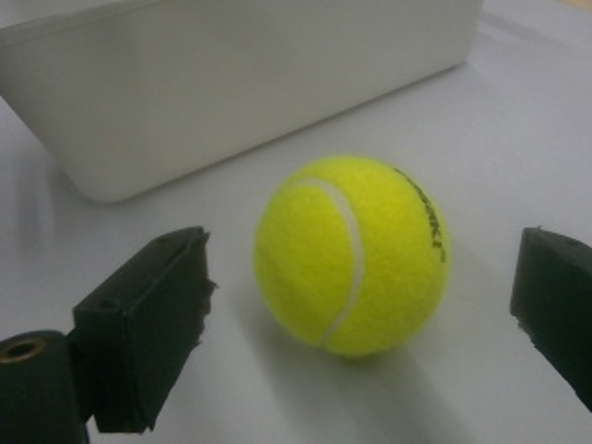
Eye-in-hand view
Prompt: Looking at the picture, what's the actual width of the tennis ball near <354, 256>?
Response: Approx. 6.0 cm

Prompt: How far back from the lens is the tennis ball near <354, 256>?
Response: Approx. 10.9 cm

